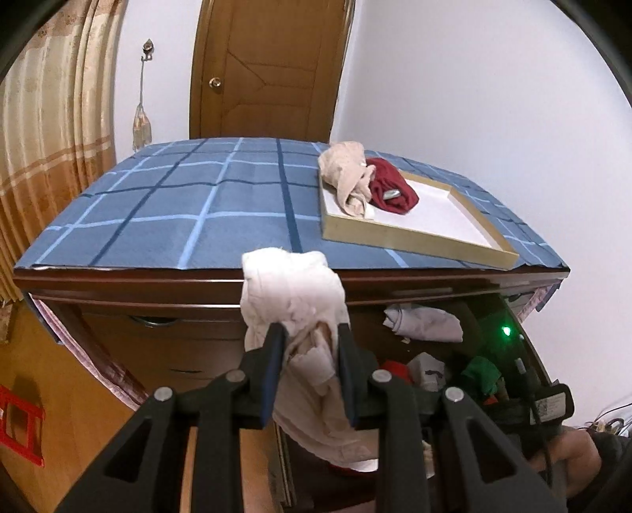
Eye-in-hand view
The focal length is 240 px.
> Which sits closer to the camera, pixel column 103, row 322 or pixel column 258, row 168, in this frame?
pixel column 103, row 322
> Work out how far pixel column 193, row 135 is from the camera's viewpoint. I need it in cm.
104.7
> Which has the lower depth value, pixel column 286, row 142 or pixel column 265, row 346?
pixel column 265, row 346
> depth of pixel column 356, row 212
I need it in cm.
30.8
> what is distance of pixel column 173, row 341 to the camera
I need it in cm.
32.0
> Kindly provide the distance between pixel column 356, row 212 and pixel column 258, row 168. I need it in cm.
21.0
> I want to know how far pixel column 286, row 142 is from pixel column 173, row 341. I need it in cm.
56.8
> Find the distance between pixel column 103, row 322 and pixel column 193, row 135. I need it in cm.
115.8
